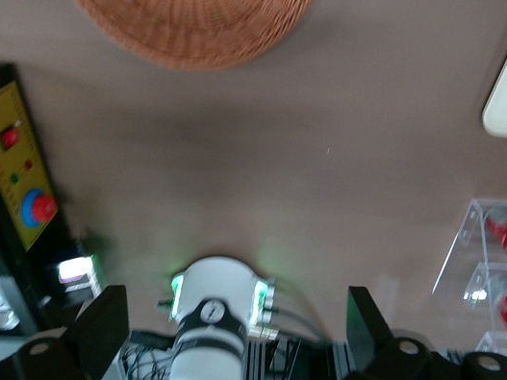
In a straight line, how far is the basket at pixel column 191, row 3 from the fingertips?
0.395 meters

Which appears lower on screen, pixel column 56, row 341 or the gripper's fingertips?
pixel column 56, row 341

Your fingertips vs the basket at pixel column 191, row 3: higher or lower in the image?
lower

